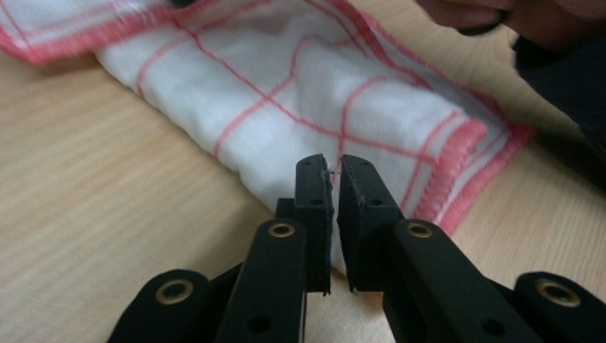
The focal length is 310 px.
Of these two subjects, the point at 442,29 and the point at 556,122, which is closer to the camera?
the point at 556,122

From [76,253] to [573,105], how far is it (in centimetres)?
20.7

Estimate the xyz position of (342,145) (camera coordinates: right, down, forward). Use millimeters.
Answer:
(16, -11, 130)

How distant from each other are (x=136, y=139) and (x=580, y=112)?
195 mm

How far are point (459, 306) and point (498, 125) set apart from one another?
6.38 inches

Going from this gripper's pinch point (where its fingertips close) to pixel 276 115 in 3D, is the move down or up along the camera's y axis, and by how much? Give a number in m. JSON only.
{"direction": "up", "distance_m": 0.034}

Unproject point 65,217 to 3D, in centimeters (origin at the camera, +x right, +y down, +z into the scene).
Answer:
(-8.2, 1.6, 10.6)

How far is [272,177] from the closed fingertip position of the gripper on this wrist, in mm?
24

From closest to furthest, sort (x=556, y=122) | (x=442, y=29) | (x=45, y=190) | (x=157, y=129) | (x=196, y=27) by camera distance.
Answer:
(x=45, y=190)
(x=157, y=129)
(x=196, y=27)
(x=556, y=122)
(x=442, y=29)

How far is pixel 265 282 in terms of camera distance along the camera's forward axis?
5.6 cm

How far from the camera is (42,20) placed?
121 mm

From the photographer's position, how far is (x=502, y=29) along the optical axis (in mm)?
235

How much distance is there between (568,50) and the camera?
0.13 metres

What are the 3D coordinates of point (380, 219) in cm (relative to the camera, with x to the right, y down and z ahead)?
(1.9, 1.2, 7.5)

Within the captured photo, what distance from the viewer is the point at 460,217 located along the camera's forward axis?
5.48 inches

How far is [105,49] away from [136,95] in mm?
25

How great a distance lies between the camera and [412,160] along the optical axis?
0.13m

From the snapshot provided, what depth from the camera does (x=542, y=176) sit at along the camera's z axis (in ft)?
0.54

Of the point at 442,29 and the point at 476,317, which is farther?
the point at 442,29

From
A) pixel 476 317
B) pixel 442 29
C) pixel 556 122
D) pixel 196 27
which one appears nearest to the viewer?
pixel 476 317

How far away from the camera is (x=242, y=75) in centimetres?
15.0

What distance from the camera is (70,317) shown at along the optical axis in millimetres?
93

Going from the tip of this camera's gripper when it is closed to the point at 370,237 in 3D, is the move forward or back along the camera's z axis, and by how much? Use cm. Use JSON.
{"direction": "back", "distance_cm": 3.7}

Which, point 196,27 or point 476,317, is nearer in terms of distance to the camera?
point 476,317

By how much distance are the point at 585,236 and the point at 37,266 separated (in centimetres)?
22.7

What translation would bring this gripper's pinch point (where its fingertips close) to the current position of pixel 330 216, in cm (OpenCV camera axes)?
(-0.2, 0.4, -3.4)

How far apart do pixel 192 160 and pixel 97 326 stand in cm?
6.4
